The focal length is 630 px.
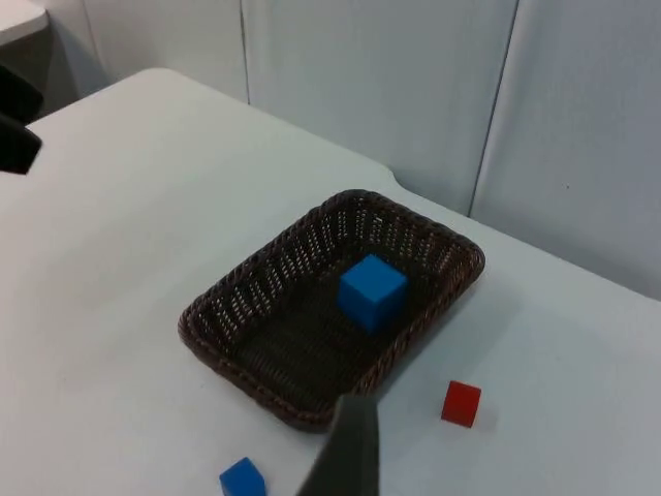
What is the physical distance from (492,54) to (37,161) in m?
0.625

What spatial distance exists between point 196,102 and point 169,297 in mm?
432

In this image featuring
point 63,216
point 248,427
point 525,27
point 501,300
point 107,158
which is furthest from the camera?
point 107,158

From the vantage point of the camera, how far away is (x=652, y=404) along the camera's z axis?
620mm

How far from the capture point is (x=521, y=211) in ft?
2.613

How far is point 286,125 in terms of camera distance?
0.978 m

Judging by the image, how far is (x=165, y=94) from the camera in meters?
1.037

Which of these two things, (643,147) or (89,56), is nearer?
(643,147)

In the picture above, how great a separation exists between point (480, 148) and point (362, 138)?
0.191m

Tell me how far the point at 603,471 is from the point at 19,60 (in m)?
1.198

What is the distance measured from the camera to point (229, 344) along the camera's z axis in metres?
0.638

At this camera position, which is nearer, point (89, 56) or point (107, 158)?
point (107, 158)

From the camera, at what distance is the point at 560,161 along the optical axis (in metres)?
0.719

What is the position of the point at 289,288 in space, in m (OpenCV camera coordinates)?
(-0.044, 0.026, 0.696)

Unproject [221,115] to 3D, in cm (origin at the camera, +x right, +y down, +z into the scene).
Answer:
(-17.0, -23.8, 99.6)

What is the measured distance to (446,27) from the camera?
2.318 ft

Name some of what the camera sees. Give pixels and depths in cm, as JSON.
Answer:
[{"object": "basket", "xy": [332, 310], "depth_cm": 68.5}, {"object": "grey partition wall", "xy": [413, 92], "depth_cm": 79.2}]

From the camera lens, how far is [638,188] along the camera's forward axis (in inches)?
26.72
